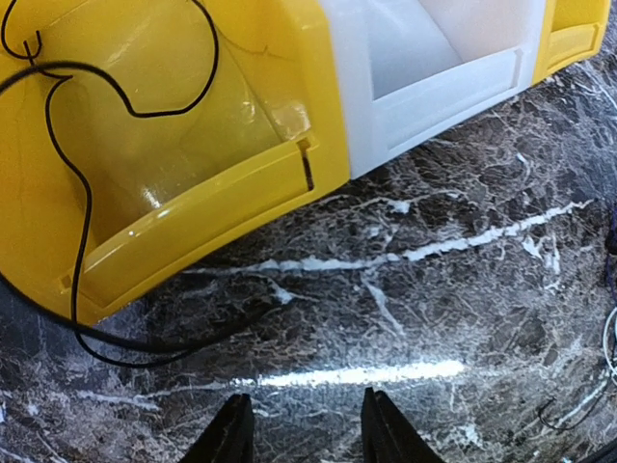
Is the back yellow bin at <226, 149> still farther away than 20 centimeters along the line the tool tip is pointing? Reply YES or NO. NO
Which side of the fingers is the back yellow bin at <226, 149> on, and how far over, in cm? left by 3.7 centimeters
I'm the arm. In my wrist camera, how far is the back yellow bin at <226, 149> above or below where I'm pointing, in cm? up by 6.3 centimeters
